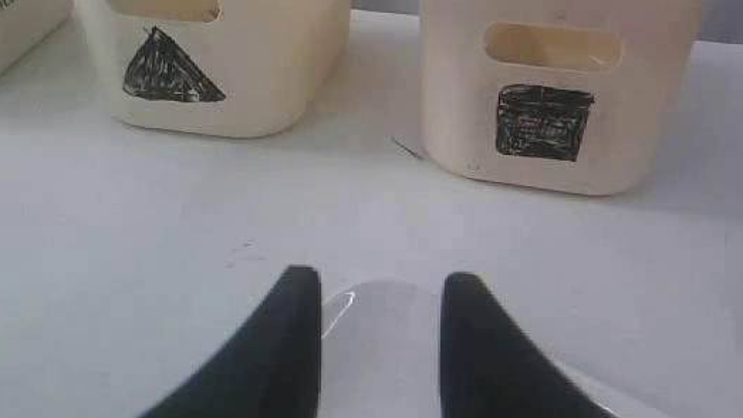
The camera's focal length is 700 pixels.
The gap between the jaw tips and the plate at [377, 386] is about 0.230 m.
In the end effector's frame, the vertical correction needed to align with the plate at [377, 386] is 0.158 m down.
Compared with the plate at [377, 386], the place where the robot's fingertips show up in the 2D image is higher.
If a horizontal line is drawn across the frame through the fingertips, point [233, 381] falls below it.
